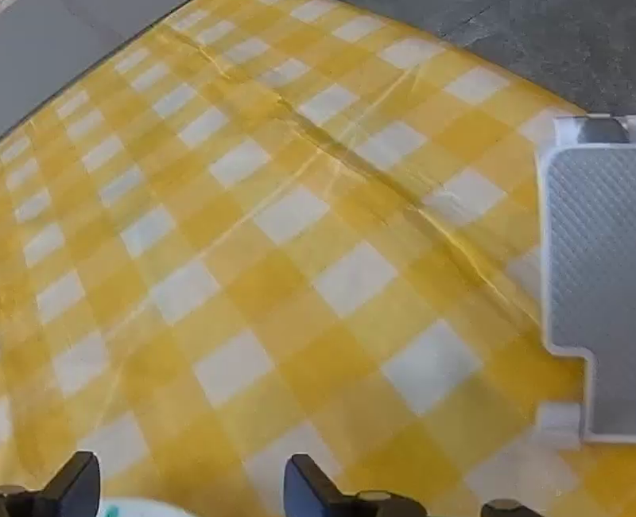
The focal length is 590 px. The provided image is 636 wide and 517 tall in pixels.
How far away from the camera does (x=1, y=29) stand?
132.4 centimetres

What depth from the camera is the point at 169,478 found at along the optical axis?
0.22m

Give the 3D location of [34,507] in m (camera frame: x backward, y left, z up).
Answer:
(-0.086, 0.047, -0.042)

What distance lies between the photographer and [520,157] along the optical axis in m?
0.26

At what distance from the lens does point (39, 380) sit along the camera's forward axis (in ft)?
0.91

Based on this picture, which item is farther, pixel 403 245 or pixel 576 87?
pixel 576 87

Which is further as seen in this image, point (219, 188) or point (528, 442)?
point (219, 188)

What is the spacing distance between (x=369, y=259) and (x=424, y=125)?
8.7 cm

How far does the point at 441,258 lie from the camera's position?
0.24m

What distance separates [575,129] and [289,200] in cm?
14.1

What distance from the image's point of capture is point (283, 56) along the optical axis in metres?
0.39

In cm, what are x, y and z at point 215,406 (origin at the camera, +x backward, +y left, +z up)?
(-23.3, 4.1, -6.0)

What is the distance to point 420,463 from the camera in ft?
0.63

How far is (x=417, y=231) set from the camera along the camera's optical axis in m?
0.26

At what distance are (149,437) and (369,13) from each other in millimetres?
311

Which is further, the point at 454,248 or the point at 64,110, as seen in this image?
the point at 64,110

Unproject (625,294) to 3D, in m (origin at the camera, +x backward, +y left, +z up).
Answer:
(-0.169, -0.097, -0.008)

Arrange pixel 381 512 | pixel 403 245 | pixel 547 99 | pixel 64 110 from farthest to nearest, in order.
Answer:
pixel 64 110 > pixel 547 99 > pixel 403 245 > pixel 381 512

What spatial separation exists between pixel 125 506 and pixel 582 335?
6.71 inches

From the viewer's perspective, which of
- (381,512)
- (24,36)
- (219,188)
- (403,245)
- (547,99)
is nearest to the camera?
(381,512)

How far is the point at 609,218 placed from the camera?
171 millimetres

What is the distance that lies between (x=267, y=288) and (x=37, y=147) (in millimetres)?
288

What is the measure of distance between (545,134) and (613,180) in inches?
3.99
